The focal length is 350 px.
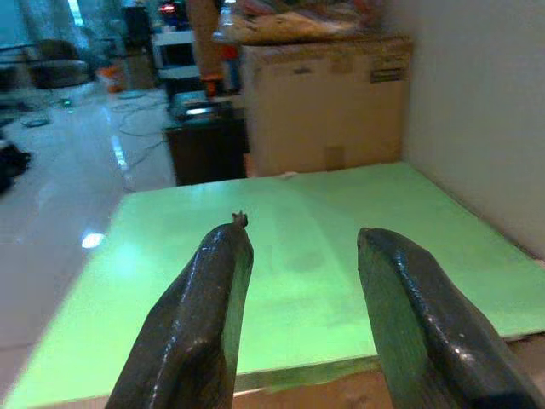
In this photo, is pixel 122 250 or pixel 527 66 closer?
pixel 527 66

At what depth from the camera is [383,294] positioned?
0.083 meters

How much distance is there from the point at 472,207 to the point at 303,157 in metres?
0.340

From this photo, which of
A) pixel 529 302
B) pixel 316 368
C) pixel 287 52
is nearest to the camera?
pixel 316 368

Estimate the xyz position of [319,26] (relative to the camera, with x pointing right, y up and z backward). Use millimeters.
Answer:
(86, 350, -667)

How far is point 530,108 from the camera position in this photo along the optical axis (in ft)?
1.508

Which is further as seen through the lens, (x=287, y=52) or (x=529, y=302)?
(x=287, y=52)

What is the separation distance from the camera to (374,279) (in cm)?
9.1

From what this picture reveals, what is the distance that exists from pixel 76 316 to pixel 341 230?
1.285 feet

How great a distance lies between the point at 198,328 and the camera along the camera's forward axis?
0.198 feet

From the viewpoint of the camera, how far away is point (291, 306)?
0.421m

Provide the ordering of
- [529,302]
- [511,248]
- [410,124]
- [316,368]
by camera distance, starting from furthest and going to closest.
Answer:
1. [410,124]
2. [511,248]
3. [529,302]
4. [316,368]

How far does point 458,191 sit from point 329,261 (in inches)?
12.06

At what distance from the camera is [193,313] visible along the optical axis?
0.206 feet

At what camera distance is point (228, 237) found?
3.31 inches

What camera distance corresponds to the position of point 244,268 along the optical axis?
0.088 metres

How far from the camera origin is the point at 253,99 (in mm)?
715

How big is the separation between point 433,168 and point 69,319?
670mm

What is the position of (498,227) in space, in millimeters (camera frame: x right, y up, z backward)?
(354, -32, -545)

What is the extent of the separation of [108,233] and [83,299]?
0.523 ft

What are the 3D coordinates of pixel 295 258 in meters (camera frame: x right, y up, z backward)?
(0.028, -0.075, -0.501)

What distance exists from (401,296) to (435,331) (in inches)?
0.44
